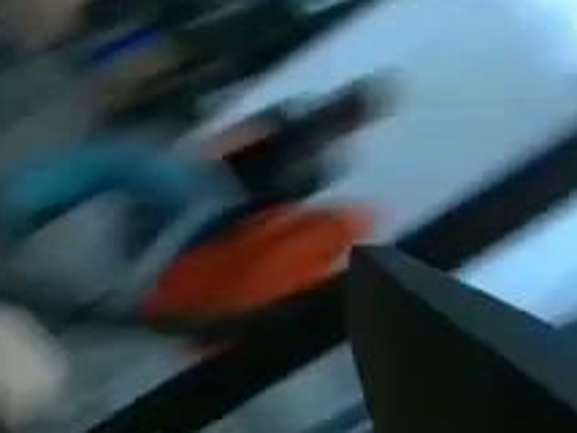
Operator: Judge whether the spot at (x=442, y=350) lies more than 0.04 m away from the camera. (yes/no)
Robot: yes
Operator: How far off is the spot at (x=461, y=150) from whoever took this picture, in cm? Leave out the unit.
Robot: 481.9
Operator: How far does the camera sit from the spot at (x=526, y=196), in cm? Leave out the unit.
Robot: 63.9
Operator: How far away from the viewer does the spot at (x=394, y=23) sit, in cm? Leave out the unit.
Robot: 465.2
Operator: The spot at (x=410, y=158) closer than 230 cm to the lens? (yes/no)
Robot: no
